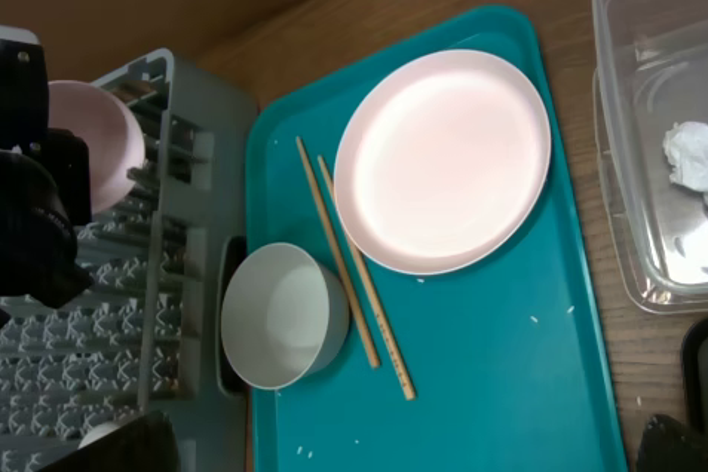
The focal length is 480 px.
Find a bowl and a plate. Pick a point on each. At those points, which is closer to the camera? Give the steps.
Bowl: pixel (285, 310), depth: about 45.0 cm
Plate: pixel (444, 153), depth: about 39.9 cm
Depths: 39.9 < 45.0
Closer to the camera: plate
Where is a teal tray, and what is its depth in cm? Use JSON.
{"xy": [493, 456], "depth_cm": 34.0}
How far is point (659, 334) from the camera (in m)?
0.31
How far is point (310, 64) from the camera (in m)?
0.50
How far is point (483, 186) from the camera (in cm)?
37.7
